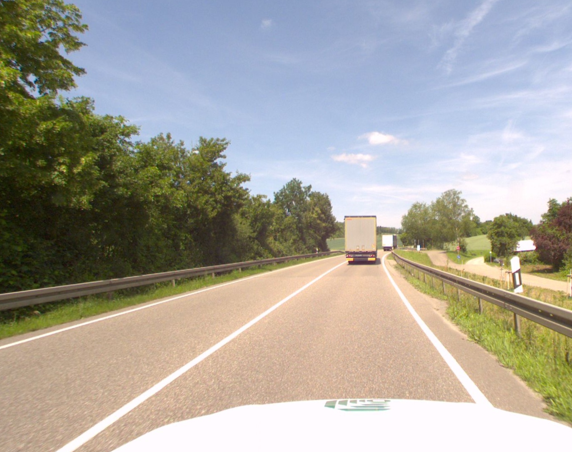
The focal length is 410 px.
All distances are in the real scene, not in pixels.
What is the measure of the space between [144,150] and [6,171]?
8.16 m

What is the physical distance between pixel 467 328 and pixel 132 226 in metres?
17.0

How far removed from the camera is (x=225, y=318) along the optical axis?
921cm

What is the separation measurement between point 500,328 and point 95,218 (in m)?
15.5

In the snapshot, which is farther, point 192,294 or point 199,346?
point 192,294

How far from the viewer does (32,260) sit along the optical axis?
13.6 m

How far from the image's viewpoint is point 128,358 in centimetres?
620

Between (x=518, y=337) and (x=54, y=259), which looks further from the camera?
(x=54, y=259)

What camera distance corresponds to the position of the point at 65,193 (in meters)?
12.7

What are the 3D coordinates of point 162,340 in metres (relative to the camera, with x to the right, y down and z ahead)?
(-2.02, 1.93, 7.24)

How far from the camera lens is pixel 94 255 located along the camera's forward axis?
16567 mm

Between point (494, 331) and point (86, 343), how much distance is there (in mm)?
6701

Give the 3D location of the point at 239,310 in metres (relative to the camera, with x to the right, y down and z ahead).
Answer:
(-1.06, 2.08, 10.23)

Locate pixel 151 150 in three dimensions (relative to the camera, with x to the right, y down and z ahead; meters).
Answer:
(-5.51, -3.10, 18.65)

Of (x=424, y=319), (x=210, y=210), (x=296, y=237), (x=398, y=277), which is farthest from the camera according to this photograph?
(x=296, y=237)

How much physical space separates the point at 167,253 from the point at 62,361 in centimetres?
1641

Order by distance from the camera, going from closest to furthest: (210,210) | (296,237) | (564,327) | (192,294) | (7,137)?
(564,327), (7,137), (192,294), (210,210), (296,237)

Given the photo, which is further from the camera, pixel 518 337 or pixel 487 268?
pixel 487 268

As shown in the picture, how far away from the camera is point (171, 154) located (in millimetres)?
19973

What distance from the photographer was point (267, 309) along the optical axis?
33.5 ft

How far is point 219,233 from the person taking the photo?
30144 mm

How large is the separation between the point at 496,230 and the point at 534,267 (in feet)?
47.6

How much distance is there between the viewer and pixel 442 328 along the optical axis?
7.03 meters
